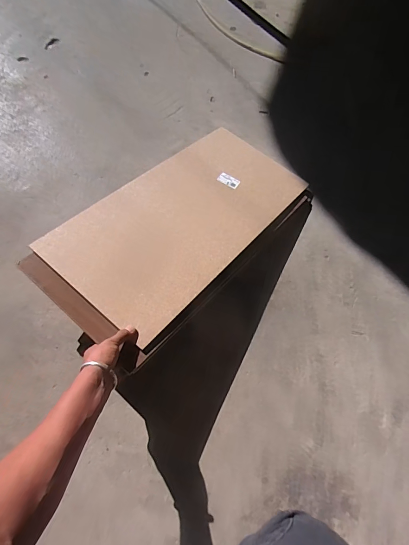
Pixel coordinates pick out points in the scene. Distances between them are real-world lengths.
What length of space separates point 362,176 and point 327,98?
0.301 metres

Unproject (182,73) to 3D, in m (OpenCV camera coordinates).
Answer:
(-0.081, -0.716, 1.181)

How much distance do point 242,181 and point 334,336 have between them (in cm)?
48.8

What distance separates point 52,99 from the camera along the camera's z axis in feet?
3.575

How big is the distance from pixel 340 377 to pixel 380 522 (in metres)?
0.284

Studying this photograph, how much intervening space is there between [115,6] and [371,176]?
1.190 meters

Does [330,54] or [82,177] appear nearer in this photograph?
[82,177]

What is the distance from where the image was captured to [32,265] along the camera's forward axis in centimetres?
70.5

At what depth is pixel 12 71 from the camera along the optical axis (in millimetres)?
1143

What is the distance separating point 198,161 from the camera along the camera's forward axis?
957 millimetres

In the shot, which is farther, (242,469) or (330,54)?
(330,54)

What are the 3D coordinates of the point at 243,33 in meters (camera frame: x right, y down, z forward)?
(0.151, -0.933, 1.281)

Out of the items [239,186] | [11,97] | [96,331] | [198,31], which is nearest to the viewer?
[96,331]

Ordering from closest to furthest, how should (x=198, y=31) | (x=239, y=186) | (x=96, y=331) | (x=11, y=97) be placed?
(x=96, y=331) < (x=239, y=186) < (x=11, y=97) < (x=198, y=31)

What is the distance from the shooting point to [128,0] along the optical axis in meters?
1.325

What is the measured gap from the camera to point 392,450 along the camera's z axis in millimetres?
719

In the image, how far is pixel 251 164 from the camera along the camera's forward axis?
97.6 cm

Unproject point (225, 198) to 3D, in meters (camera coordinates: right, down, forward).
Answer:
(0.057, -0.202, 0.890)

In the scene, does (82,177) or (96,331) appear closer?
(96,331)

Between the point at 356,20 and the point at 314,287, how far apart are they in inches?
41.86

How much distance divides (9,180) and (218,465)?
945 mm

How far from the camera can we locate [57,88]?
43.88 inches

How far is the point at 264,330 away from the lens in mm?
815
